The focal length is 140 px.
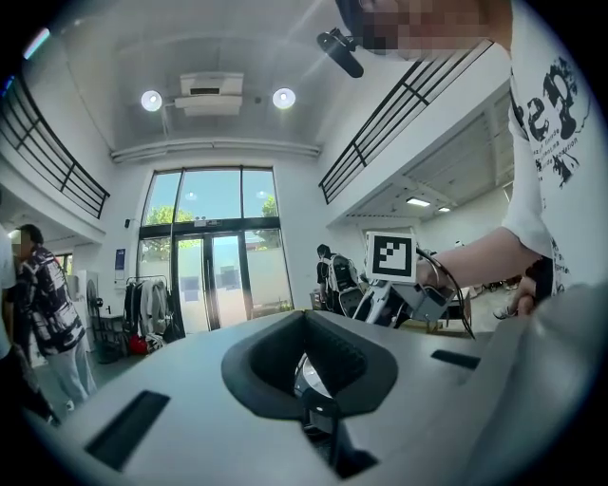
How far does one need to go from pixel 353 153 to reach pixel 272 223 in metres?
2.758

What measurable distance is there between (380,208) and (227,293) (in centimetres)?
488.7

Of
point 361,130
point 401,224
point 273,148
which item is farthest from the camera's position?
point 401,224

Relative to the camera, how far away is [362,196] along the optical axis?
2926mm

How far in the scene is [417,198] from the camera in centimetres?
306.9

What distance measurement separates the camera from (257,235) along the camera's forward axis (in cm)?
367.6

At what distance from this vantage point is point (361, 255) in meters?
4.384

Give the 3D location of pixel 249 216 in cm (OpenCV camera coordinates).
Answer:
(-148.0, -68.0, 375.6)

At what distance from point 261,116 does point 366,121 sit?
3.203 metres

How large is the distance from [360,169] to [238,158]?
3477 millimetres

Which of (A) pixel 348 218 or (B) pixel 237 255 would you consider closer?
(B) pixel 237 255

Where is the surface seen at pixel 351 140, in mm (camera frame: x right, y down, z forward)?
(1154, -2413, 2928)

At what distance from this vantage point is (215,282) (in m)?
3.002

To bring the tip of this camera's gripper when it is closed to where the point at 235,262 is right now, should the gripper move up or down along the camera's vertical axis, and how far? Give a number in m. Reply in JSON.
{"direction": "down", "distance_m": 0.453}

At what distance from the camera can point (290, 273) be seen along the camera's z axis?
3.524 meters

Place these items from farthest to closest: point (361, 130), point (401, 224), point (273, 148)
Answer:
point (401, 224) > point (273, 148) > point (361, 130)

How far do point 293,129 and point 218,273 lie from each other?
5128mm

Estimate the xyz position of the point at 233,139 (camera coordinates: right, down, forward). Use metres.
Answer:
(-2.046, -2.996, 3.415)

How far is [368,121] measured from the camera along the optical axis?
7.953ft

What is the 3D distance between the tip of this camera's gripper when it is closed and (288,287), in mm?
3634

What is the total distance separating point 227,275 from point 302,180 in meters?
3.526

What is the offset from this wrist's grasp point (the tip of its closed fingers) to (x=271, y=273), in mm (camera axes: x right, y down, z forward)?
(-820, 755, 3397)

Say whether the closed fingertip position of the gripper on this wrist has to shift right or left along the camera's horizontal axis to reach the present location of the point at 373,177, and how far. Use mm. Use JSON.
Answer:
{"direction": "right", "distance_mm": 1393}

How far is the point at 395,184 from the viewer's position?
8.629 feet

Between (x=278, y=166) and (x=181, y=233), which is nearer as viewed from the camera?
(x=181, y=233)

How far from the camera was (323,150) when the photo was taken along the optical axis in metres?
4.333

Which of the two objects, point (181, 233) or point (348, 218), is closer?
point (181, 233)
